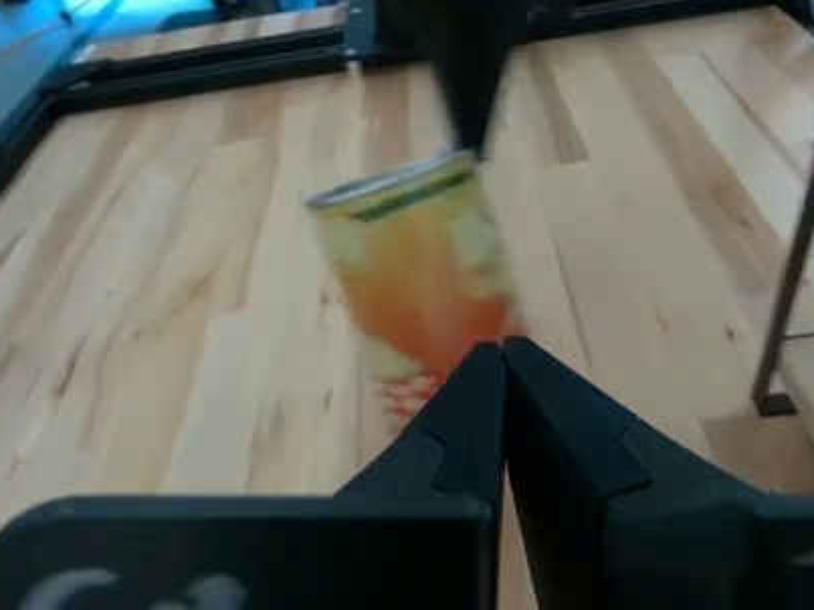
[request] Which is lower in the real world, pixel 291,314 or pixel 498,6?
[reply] pixel 291,314
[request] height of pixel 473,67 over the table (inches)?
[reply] 6.8 inches
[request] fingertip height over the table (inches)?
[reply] 7.4 inches
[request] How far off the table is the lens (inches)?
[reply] 10.9 inches
